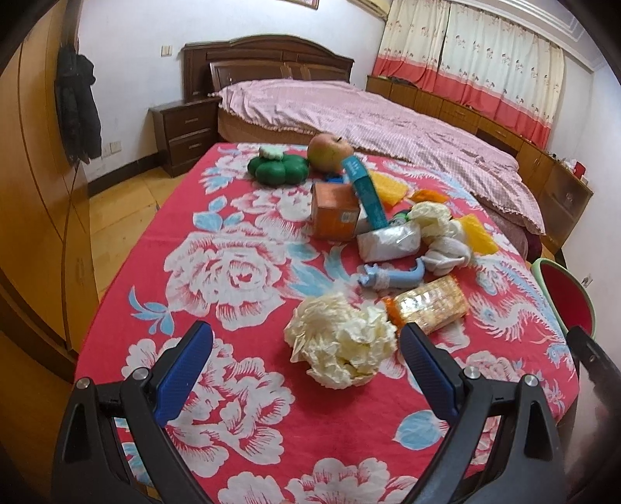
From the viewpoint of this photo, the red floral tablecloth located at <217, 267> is 21 cm away.
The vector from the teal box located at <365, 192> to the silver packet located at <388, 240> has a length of 5 cm.
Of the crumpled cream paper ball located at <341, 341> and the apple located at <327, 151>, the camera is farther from the apple.
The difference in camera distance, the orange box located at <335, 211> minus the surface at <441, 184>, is -20 cm.
